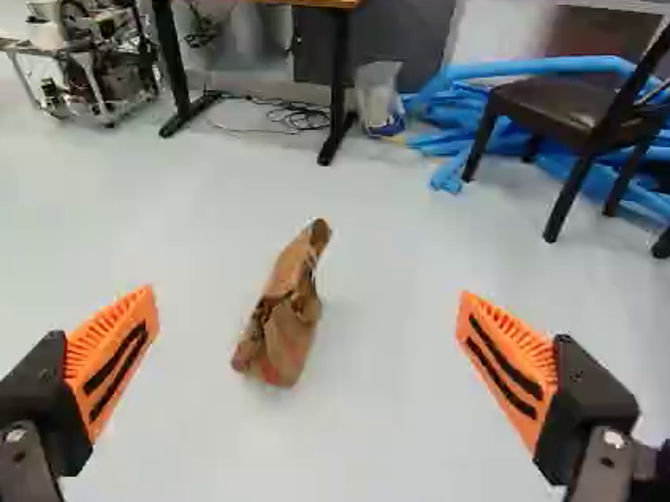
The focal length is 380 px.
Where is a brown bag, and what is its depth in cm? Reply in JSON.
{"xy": [279, 314], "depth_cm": 89.0}
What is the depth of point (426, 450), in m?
0.90
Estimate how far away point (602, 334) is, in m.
1.14
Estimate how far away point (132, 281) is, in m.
1.27
